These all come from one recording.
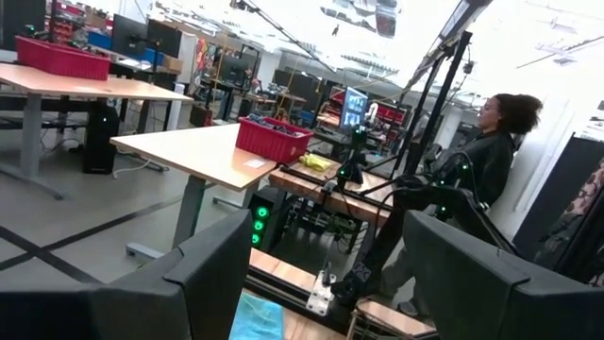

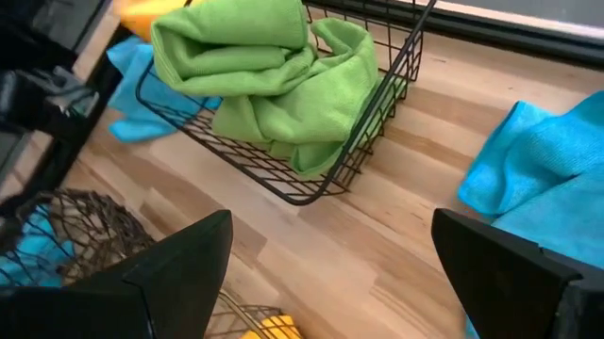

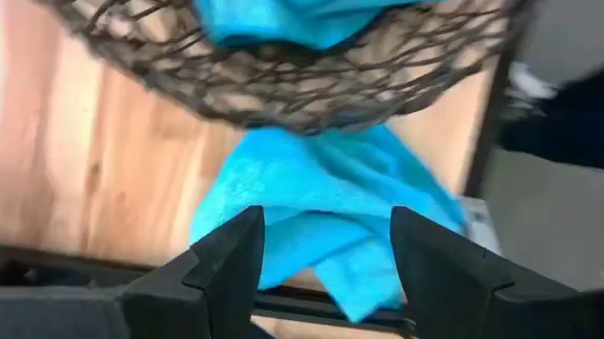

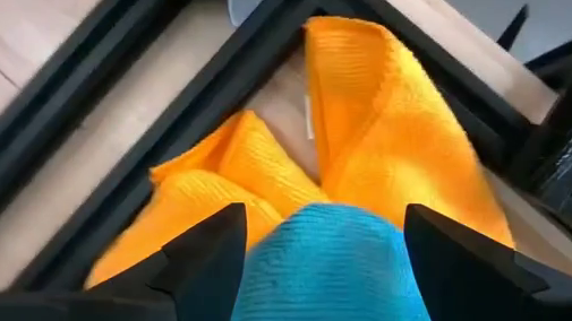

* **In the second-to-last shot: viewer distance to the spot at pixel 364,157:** 1 foot
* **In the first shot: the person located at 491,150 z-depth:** 6 feet
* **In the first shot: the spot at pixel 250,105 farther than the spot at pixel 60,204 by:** 9 feet
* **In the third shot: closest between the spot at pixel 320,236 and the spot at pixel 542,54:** the spot at pixel 320,236
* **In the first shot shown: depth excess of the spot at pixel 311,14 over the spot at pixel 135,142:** 11 feet
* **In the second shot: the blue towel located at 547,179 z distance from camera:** 1 foot
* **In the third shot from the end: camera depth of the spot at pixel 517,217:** 1 foot
